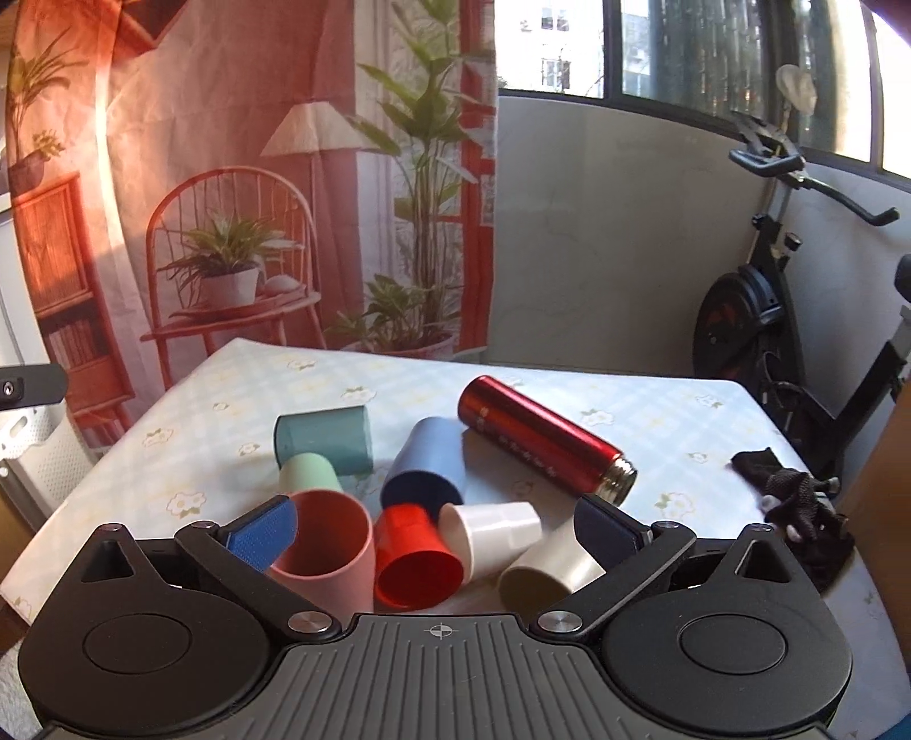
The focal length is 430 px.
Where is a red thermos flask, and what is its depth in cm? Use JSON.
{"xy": [567, 453], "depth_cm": 35.9}
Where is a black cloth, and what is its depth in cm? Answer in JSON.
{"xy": [795, 512], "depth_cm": 29.1}
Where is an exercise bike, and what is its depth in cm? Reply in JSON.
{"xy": [745, 337], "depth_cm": 93.7}
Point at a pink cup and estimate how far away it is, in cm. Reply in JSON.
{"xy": [327, 543], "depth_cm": 25.5}
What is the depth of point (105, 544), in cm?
6.7
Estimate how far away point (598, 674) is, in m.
0.04
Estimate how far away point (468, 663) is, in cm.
4.9
